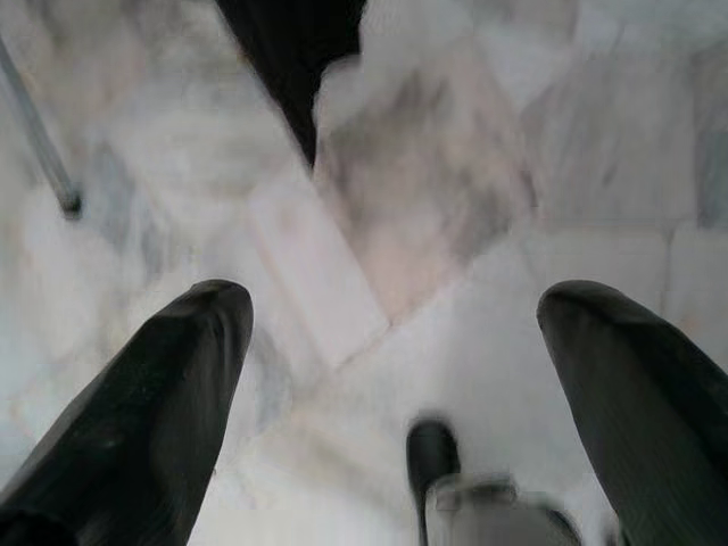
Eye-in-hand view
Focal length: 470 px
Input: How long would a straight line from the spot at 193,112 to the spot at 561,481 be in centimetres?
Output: ~81.9cm
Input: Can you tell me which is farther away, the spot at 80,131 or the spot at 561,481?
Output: The spot at 80,131
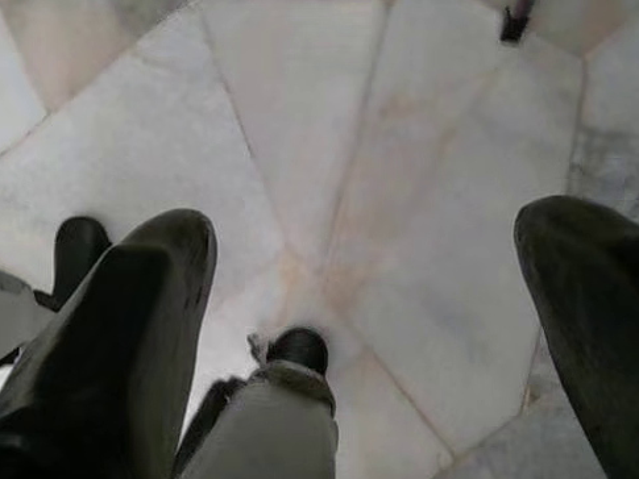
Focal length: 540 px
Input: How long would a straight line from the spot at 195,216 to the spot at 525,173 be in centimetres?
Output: ~58.7cm
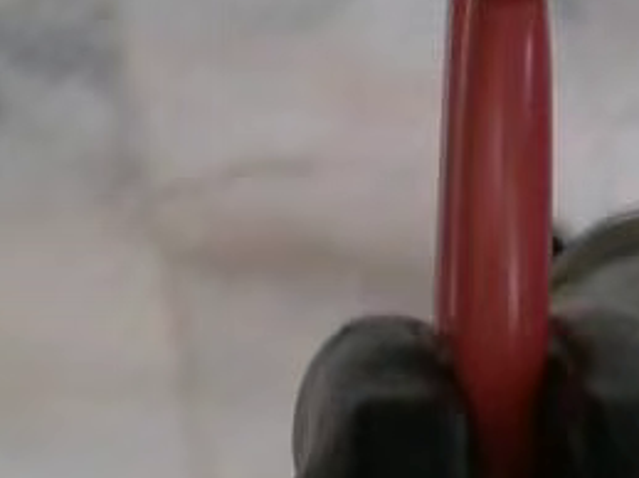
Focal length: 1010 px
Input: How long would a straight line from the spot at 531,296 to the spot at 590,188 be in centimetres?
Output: ~53.6cm
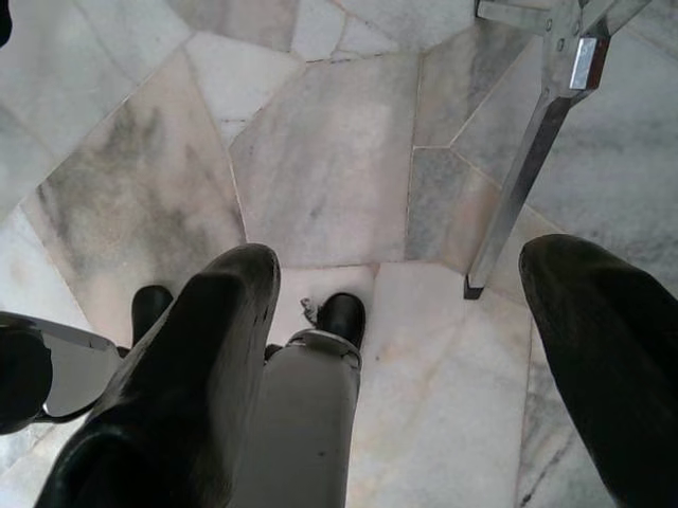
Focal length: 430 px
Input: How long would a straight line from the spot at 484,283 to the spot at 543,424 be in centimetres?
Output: ~22.6cm
